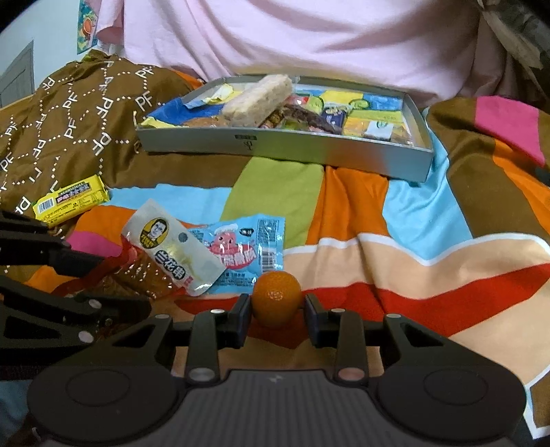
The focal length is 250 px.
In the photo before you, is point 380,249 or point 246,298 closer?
point 246,298

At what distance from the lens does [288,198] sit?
218 millimetres

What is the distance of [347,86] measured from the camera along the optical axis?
1.216 feet

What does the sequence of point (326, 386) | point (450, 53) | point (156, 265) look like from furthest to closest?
1. point (450, 53)
2. point (156, 265)
3. point (326, 386)

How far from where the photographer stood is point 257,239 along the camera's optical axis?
195mm

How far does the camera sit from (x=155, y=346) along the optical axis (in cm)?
6.5

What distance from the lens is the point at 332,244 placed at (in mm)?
194

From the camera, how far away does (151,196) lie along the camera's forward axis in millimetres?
248

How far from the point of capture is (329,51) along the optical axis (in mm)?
344

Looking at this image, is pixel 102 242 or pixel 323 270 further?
pixel 102 242

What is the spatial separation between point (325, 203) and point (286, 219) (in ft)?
0.117

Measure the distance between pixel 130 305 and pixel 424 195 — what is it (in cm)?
25.1

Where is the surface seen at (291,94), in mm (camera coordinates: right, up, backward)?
(19, 187, -296)

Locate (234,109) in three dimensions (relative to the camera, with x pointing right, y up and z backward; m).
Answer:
(-0.043, 0.128, -0.230)

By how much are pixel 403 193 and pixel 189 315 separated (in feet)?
0.690

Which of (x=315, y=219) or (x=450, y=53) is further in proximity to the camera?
(x=450, y=53)

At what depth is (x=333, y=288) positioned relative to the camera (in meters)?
0.179

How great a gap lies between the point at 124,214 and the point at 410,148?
0.281 meters

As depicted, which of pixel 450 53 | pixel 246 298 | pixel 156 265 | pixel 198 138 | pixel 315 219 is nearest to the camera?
pixel 246 298

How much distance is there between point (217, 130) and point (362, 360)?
0.243 metres

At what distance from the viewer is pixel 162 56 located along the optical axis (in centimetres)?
40.8

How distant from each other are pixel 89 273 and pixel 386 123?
0.271m

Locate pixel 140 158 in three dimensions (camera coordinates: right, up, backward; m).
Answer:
(-0.193, 0.112, -0.311)
